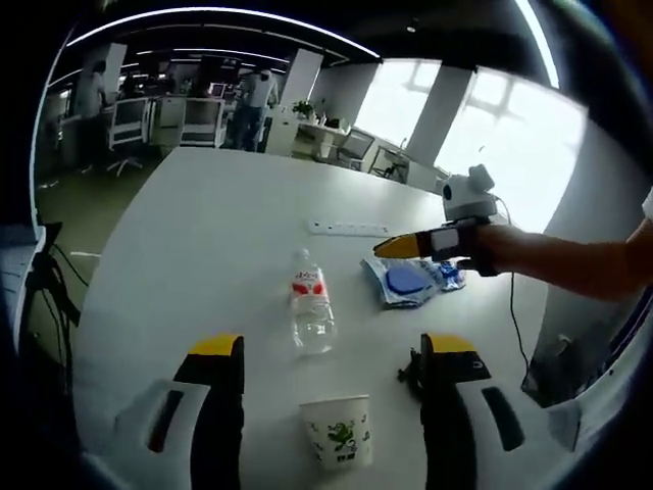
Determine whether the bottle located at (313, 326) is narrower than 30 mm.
No

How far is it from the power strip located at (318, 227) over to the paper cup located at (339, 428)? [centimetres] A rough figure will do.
About 43 cm.

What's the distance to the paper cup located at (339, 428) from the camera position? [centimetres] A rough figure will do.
About 14 cm from the camera.

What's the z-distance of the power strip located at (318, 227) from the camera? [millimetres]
Roughly 517 mm.

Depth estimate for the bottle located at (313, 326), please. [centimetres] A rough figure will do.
The camera is 26 cm from the bottle located at (313, 326).

